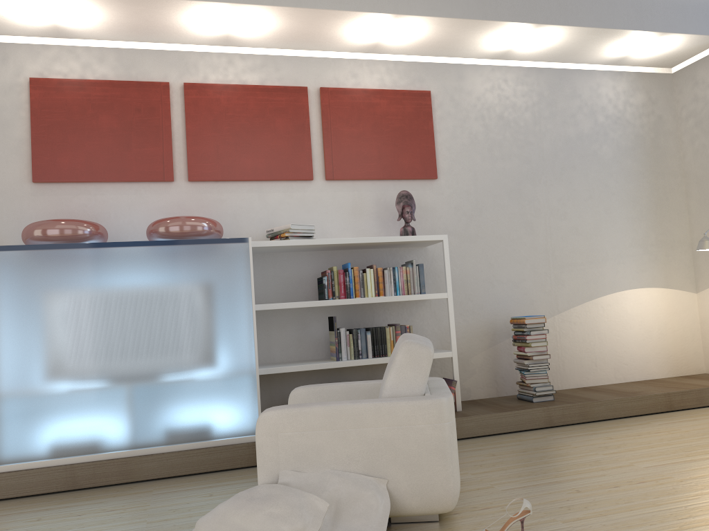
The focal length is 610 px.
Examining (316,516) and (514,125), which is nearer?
(316,516)

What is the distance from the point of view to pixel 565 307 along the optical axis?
565 centimetres

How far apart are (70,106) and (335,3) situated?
214 cm

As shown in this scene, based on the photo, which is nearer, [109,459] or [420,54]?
[109,459]

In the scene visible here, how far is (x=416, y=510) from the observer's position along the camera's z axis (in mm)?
2745

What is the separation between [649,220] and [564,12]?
2.21 m

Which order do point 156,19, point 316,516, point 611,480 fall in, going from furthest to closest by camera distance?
point 156,19 → point 611,480 → point 316,516

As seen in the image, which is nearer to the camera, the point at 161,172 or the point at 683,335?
the point at 161,172

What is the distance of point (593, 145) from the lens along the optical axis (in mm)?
5894

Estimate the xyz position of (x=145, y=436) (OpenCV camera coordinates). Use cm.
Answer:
(-135, 111, 397)

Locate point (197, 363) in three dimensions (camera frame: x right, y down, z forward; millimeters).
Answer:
(-1047, 654, 4099)

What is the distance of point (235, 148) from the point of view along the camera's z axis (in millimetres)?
4944

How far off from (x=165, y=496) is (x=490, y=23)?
4.20 m

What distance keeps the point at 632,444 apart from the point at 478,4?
3.47 meters

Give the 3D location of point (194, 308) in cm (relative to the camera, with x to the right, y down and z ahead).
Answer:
(-107, 29, 413)

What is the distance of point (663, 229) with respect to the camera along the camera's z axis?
6.02m

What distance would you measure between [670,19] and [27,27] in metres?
5.26

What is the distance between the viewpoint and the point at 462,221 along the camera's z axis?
545cm

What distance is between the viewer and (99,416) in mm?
3911

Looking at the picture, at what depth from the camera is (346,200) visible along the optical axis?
17.0 ft

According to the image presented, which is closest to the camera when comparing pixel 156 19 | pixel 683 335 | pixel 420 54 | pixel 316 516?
pixel 316 516

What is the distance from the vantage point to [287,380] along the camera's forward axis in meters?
4.92

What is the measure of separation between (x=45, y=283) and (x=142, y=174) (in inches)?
47.7
